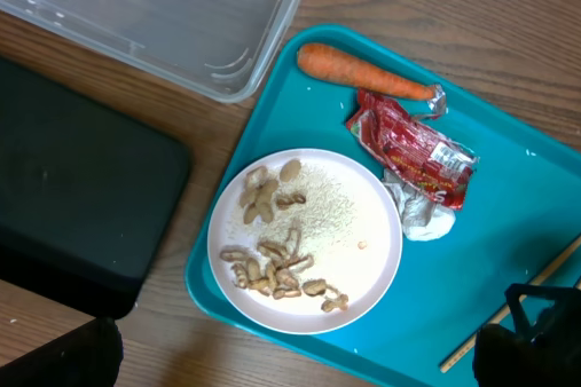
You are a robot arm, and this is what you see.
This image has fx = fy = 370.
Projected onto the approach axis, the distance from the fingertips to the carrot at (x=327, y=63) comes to 26.9 cm.
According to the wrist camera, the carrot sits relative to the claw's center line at 4.3 cm up.
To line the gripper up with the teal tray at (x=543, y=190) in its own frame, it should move 25.0 cm right and 7.9 cm down.
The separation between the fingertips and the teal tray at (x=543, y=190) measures 38.1 cm.
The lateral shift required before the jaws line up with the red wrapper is 10.8 cm right.
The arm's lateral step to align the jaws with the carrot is 2.4 cm right.
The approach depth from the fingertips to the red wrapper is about 26.4 cm.
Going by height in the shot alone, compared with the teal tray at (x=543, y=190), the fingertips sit lower.
